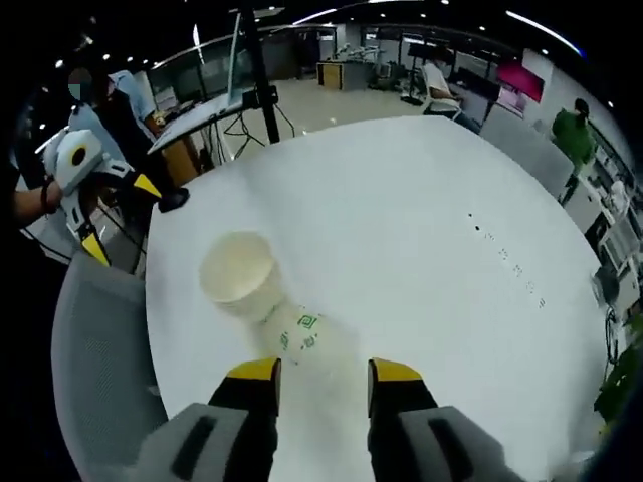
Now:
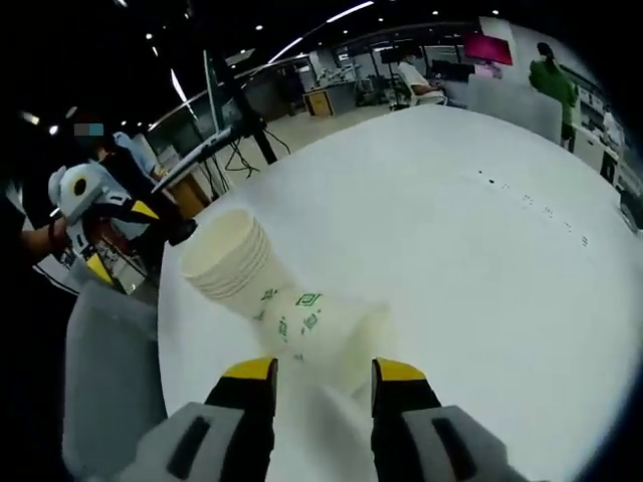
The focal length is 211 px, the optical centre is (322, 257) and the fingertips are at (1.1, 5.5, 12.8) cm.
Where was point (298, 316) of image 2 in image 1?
[299, 335]
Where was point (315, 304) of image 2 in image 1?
[313, 328]
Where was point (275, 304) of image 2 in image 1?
[278, 319]
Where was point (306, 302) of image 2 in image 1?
[306, 324]
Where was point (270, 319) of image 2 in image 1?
[272, 330]
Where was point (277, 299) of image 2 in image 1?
[279, 314]
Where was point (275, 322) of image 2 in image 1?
[277, 334]
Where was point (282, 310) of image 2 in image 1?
[285, 326]
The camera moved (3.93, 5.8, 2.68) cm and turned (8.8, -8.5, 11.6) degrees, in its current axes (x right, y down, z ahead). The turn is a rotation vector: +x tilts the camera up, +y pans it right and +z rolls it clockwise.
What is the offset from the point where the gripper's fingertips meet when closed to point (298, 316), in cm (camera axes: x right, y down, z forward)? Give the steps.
In image 1: (299, 335)
Lens distortion: too large to triangulate
Estimated depth ≈ 13.5 cm
Right of the camera = (x - centre x) * depth / focal length = (298 - 322) * 13.5 / 211 = -1.5 cm
Down from the camera = (y - centre y) * depth / focal length = (316 - 257) * 13.5 / 211 = 3.8 cm
Offset = (right, down, depth) - fingertips = (-1.5, 3.8, 13.5) - (1.1, 5.5, 12.8) = (-2.6, -1.7, 0.7) cm
Is that point where the fingertips would close? maybe
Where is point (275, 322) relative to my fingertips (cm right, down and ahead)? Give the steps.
In image 1: (277, 334)
Lens distortion: too large to triangulate
Estimated depth ≈ 14.4 cm
Right of the camera ≈ -3.4 cm
Down from the camera ≈ 4.7 cm
Offset = (right, down, depth) - fingertips = (-3.4, 4.7, 14.4) - (1.1, 5.5, 12.8) = (-4.5, -0.8, 1.6) cm
Is that point where the fingertips would close? no
